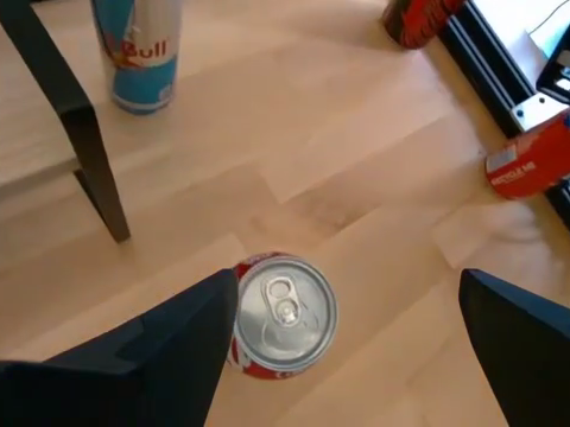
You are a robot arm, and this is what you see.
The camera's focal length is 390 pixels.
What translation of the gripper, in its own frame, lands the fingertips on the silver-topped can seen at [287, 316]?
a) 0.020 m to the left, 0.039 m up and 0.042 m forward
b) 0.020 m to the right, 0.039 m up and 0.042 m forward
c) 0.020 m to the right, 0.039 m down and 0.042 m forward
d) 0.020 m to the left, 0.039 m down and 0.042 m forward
d)
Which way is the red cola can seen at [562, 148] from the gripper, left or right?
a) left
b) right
b)
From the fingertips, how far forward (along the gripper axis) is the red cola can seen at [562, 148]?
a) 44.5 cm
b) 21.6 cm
b)
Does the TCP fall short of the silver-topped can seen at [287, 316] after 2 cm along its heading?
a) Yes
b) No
a)
